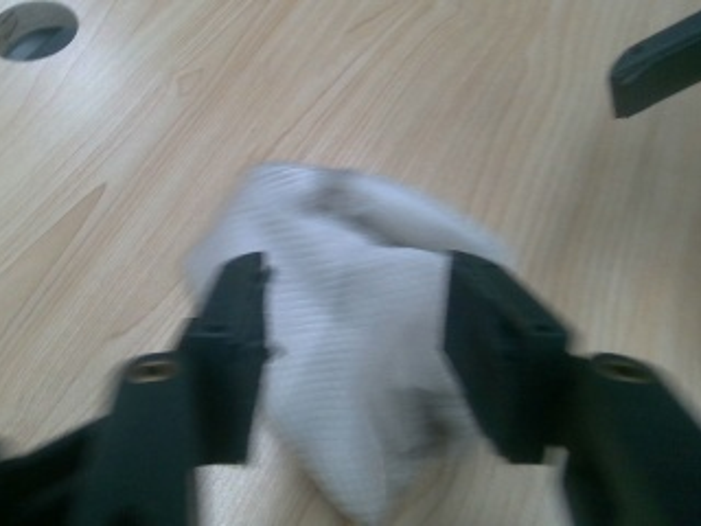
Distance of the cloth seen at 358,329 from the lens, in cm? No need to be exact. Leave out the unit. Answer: 16
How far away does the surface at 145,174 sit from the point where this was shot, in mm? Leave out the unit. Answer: 212
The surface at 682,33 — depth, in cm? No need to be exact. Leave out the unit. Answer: 16
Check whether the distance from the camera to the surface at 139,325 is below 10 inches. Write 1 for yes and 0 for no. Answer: 1
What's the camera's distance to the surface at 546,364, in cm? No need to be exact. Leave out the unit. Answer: 7
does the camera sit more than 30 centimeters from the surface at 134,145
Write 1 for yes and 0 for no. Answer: 0
